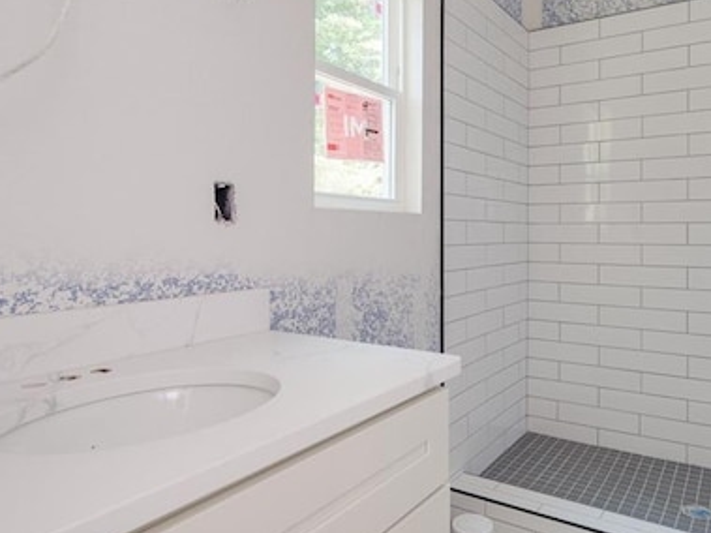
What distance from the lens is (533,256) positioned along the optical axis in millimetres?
2710

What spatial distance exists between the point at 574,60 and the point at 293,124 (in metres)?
1.73

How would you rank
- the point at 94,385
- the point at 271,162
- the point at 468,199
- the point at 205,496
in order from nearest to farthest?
the point at 205,496, the point at 94,385, the point at 271,162, the point at 468,199

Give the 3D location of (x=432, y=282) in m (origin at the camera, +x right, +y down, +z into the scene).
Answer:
(0.30, 0.06, 2.06)

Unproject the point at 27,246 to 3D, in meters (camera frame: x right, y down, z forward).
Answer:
(-0.57, -0.04, 1.03)

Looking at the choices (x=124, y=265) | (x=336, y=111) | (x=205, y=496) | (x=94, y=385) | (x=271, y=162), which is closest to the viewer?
(x=205, y=496)

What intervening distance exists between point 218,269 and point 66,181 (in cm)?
37

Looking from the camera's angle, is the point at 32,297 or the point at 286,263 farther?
the point at 286,263

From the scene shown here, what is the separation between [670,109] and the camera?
7.53ft

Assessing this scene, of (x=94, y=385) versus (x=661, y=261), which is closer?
(x=94, y=385)

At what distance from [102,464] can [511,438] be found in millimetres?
2315

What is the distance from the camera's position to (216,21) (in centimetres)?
132

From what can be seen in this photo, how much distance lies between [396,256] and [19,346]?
1147 millimetres

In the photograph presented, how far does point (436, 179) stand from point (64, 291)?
53.7 inches

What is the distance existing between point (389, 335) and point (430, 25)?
117 centimetres

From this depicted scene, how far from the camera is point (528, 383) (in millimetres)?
2743

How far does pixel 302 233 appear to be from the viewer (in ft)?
5.05

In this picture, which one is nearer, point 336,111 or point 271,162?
point 271,162

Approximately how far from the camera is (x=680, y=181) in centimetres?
229

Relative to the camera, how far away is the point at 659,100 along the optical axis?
2.32m

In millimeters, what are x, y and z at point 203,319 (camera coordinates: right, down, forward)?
(-334, 119, 1286)

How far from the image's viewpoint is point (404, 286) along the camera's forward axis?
1924 mm

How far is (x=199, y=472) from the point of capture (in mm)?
610
